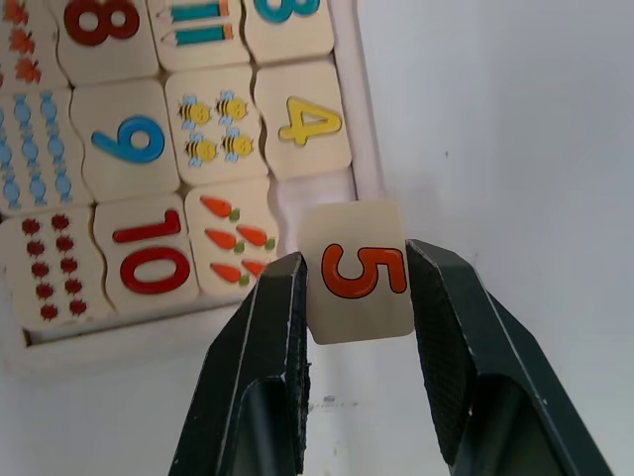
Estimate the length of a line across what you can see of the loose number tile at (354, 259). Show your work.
Physical size ≈ 3.5 cm
Endpoints: (348, 203), (363, 341)
Size in pixels = √((363 - 348)² + (341 - 203)²) = 139 px
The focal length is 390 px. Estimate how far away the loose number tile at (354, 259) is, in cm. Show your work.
Depth = focal length · physical size / size in pixels = 390 · 3.5 / 139 = 9.8 cm
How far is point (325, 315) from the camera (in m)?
0.095
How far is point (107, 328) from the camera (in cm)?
12.8
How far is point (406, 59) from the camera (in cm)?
13.0
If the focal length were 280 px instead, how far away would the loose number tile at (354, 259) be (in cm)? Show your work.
Depth = focal length · physical size / size in pixels = 280 · 3.5 / 139 = 7.1 cm
